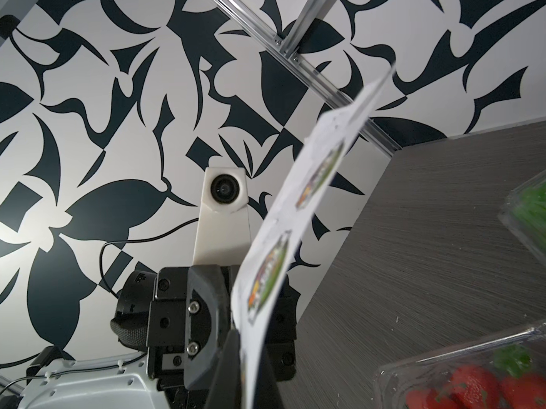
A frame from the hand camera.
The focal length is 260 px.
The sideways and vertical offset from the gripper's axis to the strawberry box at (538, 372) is 25 cm to the right and 14 cm down.
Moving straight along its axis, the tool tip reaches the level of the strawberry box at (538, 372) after 7 cm.
